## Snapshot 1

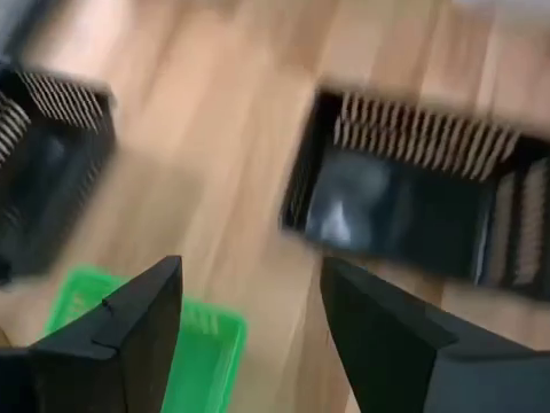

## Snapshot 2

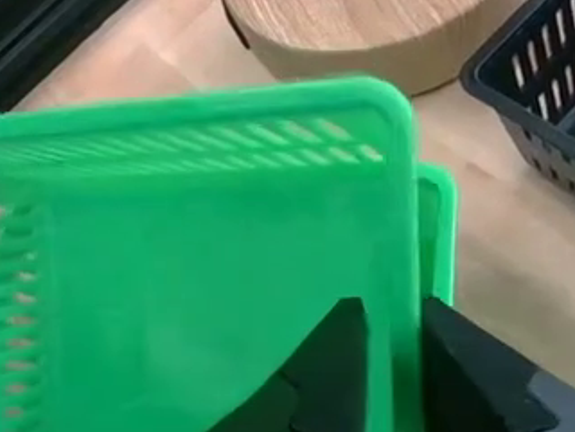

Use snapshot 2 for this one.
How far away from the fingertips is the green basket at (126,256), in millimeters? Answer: Close to 74 millimeters.
